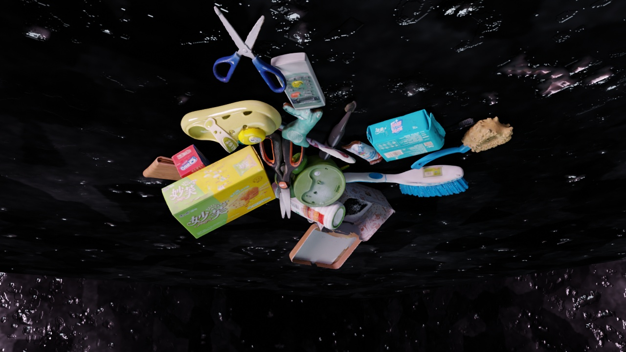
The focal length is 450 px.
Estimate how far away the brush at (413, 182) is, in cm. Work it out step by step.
Edge pixels: (345, 181), (463, 173)
Actual span parallel to the image plane: about 28.6 cm
Apparent span = sqrt((463 - 345)^2 + (181 - 173)^2) = 118 px
Distance = focal length * actual span / apparent span = 450 * 28.6 / 118 = 109.1 cm
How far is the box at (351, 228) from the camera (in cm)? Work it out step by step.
Edge pixels: (376, 189), (305, 264)
Actual span parallel to the image plane: about 27.4 cm
Apparent span = sqrt((376 - 305)^2 + (264 - 189)^2) = 103 px
Distance = focal length * actual span / apparent span = 450 * 27.4 / 103 = 119.7 cm
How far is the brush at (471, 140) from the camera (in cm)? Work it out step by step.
Edge pixels: (410, 167), (512, 130)
Actual span parallel to the image plane: about 22.7 cm
Apparent span = sqrt((512 - 410)^2 + (167 - 130)^2) = 109 px
Distance = focal length * actual span / apparent span = 450 * 22.7 / 109 = 93.7 cm
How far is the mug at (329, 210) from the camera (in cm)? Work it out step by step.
Edge pixels: (311, 219), (346, 213)
Actual span parallel to the image plane: about 9.7 cm
Apparent span = sqrt((346 - 311)^2 + (219 - 213)^2) = 36 px
Distance = focal length * actual span / apparent span = 450 * 9.7 / 36 = 121.2 cm
